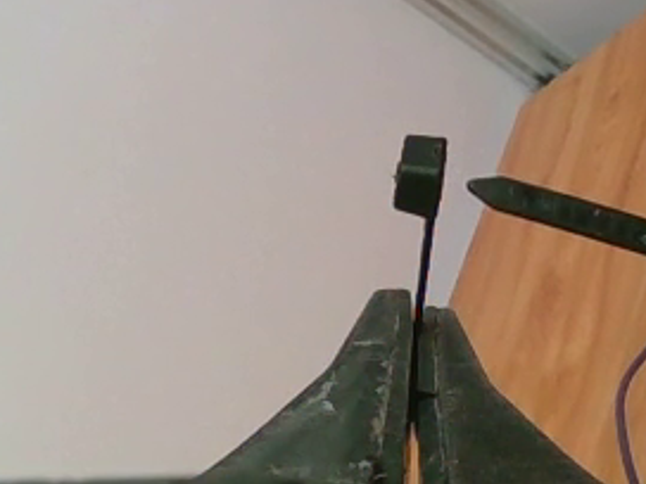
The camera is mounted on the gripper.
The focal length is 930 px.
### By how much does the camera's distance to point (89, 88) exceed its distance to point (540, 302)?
It's 4.3 inches deeper.

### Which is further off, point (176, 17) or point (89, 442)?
Point (176, 17).

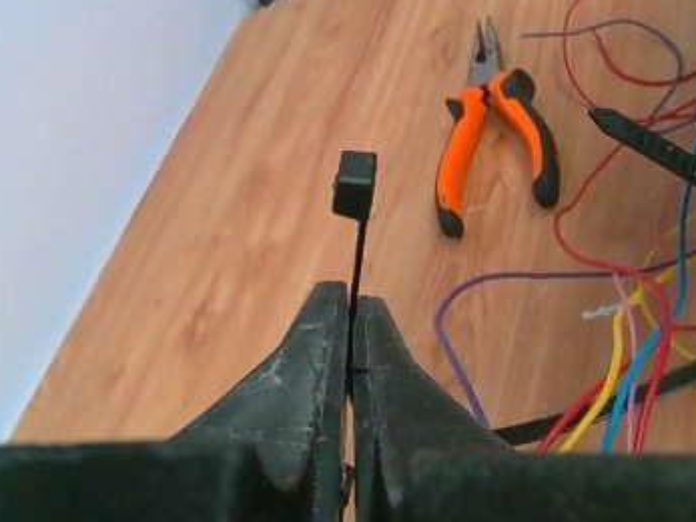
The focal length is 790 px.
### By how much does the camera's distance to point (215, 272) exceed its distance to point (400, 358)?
It's 15.7 inches deeper.

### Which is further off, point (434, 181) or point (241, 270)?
Point (241, 270).

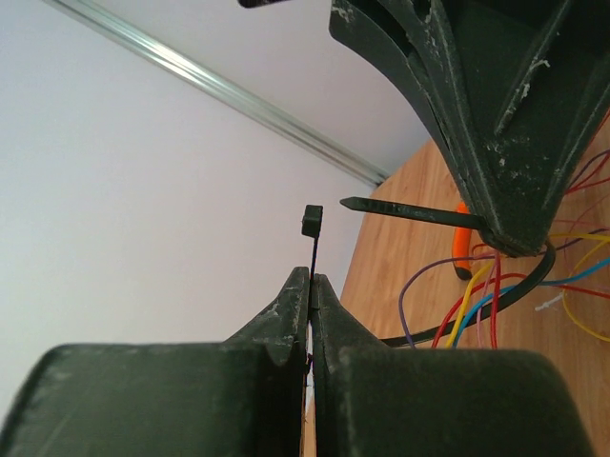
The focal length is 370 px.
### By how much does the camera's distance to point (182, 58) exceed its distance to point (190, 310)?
It's 6.9 inches deeper.

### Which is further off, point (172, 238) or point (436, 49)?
Point (172, 238).

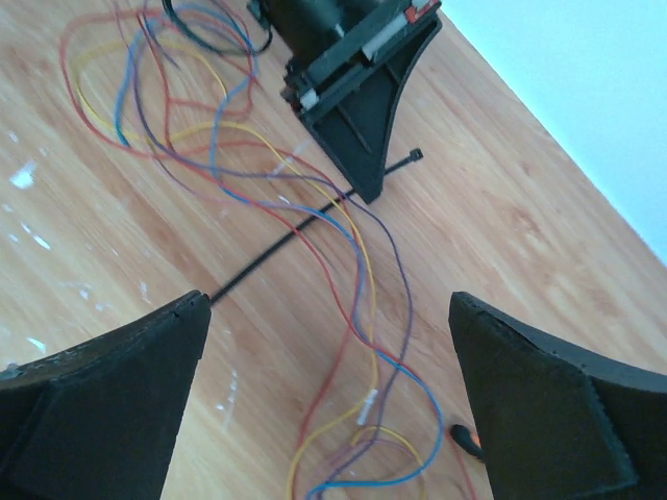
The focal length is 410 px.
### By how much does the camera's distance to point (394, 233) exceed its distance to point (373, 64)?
It's 4.1 inches deeper.

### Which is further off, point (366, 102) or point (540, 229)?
Point (540, 229).

